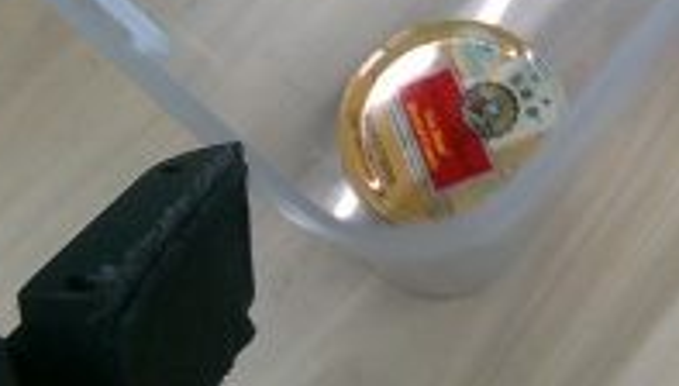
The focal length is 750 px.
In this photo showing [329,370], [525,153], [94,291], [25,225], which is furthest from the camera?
[25,225]

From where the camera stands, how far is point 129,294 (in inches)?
2.80

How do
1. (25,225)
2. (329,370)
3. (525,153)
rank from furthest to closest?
(25,225), (329,370), (525,153)

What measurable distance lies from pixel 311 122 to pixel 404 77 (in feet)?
0.143

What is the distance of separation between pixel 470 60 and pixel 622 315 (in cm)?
9.1

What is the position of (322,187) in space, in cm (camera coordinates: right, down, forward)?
(-0.5, -0.2, 25.0)

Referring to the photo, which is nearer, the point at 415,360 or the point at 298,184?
the point at 415,360

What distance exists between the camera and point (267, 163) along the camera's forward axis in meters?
0.254

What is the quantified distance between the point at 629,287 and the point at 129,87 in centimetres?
18.3

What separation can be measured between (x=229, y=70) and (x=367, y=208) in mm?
72

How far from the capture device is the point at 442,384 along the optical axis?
226 mm

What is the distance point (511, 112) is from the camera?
0.713 ft

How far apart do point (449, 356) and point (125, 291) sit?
6.70 inches

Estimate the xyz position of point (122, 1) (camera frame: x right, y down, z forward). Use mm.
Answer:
(-79, -71, 286)

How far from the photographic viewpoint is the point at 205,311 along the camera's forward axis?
0.279 feet

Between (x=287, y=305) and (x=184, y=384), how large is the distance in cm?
16.2

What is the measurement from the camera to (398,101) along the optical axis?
225 millimetres

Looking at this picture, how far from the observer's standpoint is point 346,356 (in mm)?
234

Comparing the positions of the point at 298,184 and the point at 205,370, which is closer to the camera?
the point at 205,370

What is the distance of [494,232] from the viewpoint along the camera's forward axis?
235mm

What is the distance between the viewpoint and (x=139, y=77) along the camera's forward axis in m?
0.273

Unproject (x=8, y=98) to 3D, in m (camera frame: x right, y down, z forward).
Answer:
(-0.116, -0.034, 0.284)
